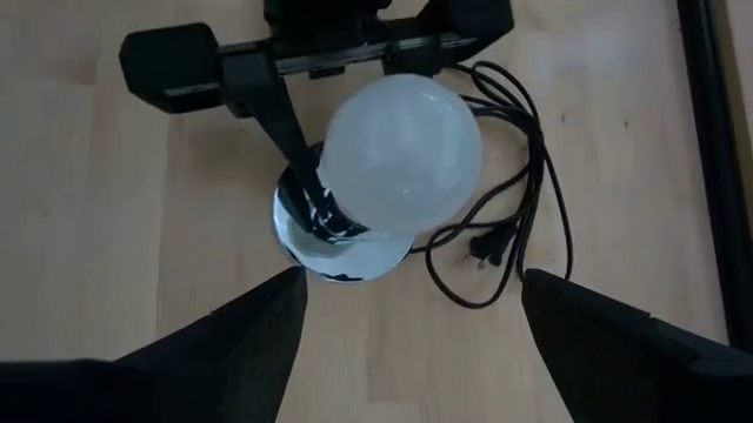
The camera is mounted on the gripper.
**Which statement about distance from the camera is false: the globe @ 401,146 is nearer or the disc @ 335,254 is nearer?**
The disc is nearer

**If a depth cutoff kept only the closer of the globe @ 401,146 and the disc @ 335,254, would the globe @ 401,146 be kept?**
Yes

